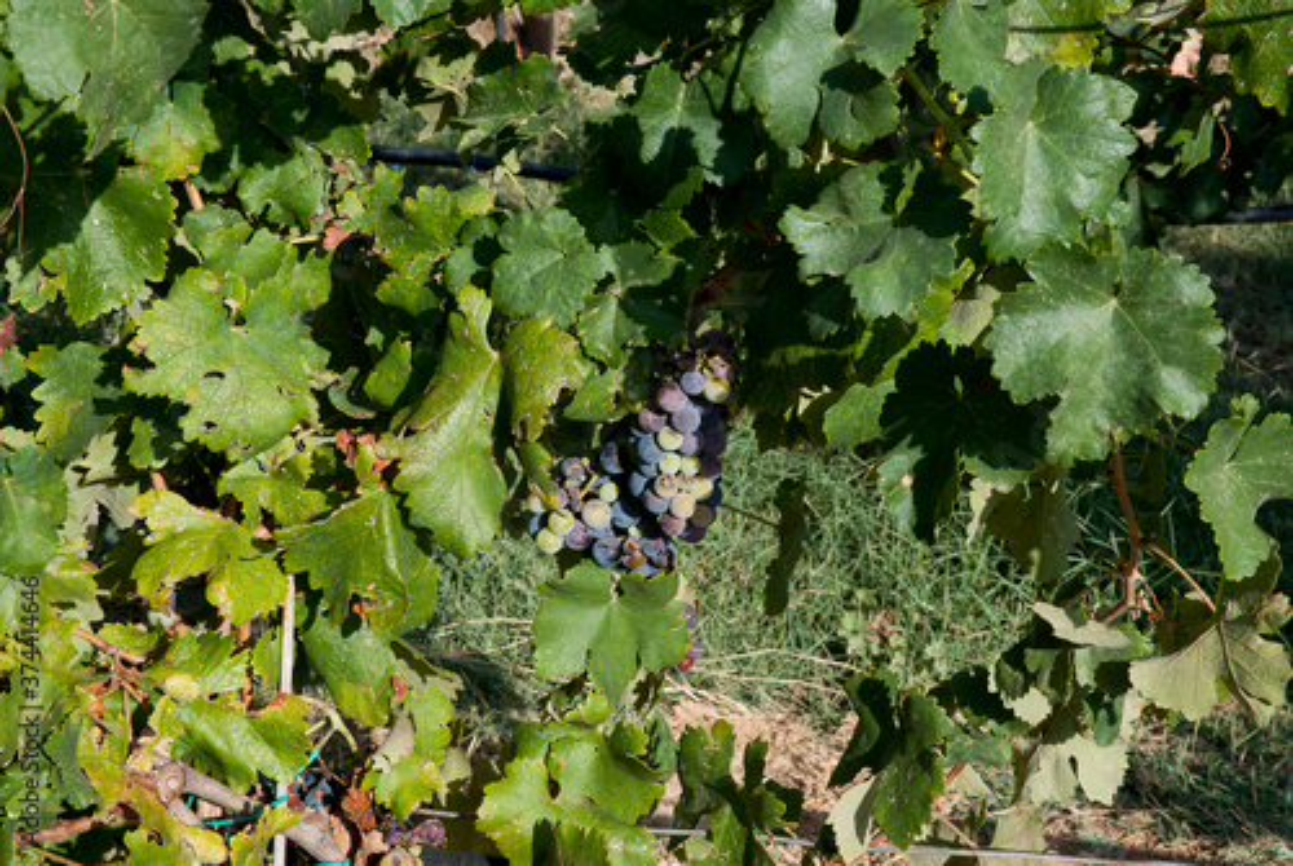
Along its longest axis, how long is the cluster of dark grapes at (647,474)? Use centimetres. 15.3
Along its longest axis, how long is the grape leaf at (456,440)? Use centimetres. 13.8
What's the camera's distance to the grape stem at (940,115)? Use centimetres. 93.3
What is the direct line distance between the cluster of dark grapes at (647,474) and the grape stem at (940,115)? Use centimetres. 27.1
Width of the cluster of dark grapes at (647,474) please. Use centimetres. 8.1
